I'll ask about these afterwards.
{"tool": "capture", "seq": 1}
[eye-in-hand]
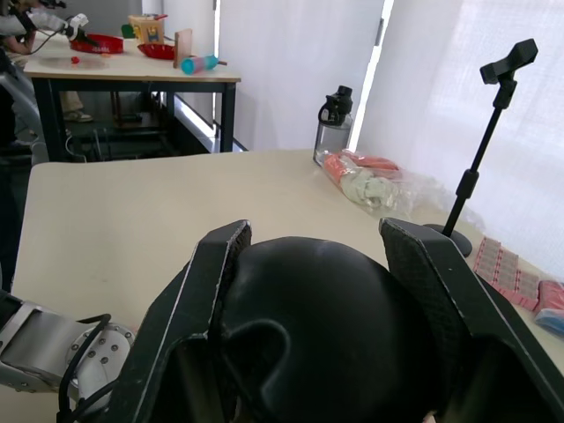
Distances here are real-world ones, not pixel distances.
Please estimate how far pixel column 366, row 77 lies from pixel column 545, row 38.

Approximately 49.7 cm

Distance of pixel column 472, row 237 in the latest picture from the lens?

Approximately 70.9 cm

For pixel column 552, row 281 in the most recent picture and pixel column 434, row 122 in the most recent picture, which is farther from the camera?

Pixel column 434, row 122 in the most recent picture

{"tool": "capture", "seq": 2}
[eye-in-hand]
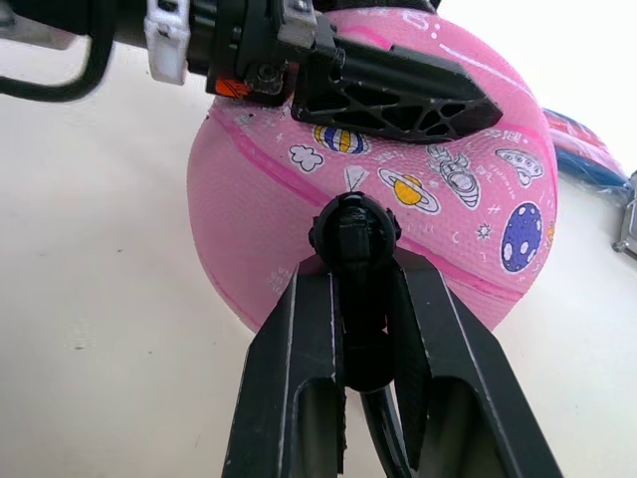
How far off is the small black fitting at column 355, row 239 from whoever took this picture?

Approximately 8.2 cm

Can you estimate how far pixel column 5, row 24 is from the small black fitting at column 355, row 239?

Approximately 12.3 cm

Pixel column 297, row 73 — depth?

Approximately 12.1 cm

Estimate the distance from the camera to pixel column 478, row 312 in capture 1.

Approximately 5.9 cm

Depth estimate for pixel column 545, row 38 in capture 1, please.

Approximately 64.7 cm

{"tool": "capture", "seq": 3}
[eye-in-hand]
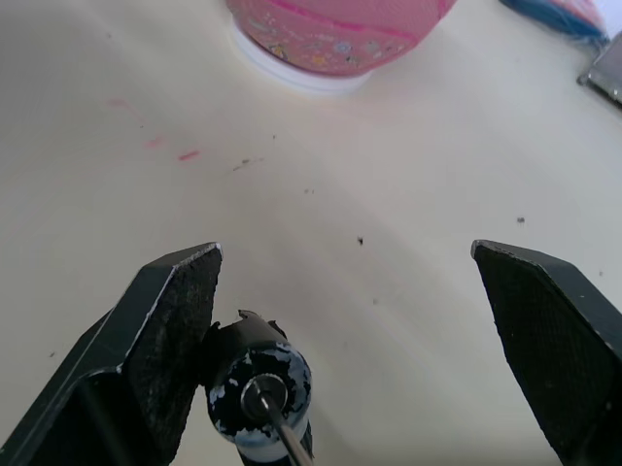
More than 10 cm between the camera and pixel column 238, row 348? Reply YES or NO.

NO

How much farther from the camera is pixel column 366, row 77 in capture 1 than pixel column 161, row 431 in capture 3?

100.6 cm

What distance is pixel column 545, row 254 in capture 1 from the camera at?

Approximately 66.4 cm

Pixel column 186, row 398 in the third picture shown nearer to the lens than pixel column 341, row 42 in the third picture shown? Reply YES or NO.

YES

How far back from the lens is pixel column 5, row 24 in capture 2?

Approximately 11.3 cm

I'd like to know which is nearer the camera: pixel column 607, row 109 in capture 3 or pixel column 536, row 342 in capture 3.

Pixel column 536, row 342 in capture 3

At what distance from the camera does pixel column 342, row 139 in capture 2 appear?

Approximately 12.7 cm

